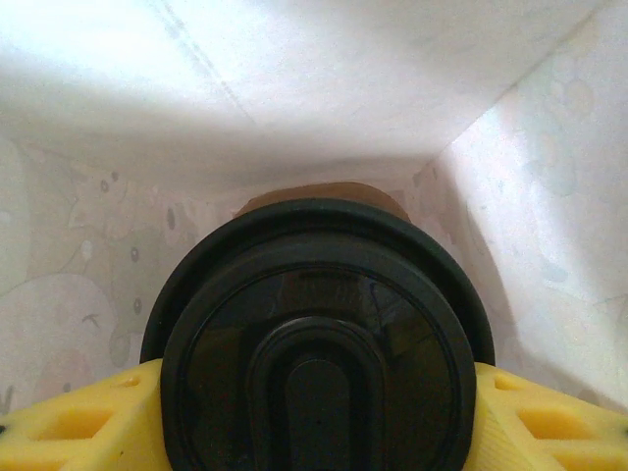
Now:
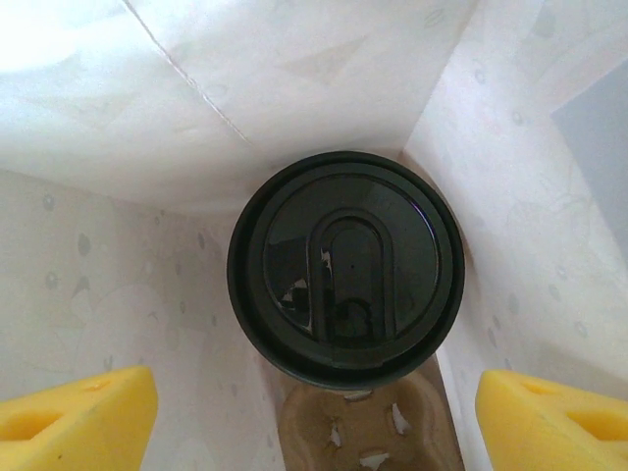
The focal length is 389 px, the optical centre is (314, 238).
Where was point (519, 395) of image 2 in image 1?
on the gripper
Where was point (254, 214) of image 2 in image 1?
moved
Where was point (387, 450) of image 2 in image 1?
out of view
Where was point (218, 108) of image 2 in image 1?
moved
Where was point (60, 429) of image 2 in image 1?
on the gripper
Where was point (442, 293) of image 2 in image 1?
moved
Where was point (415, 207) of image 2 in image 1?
moved
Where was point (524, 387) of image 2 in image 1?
on the gripper
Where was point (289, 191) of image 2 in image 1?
moved
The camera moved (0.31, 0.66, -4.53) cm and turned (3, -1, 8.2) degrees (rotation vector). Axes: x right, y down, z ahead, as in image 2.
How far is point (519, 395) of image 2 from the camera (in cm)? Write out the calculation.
Same point in image 1: it moves with the camera, so can't triangulate
Depth by eye ≈ 7.6 cm
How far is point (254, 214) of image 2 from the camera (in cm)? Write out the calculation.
Same point in image 1: it moved, so can't triangulate
Depth by eye ≈ 13.7 cm
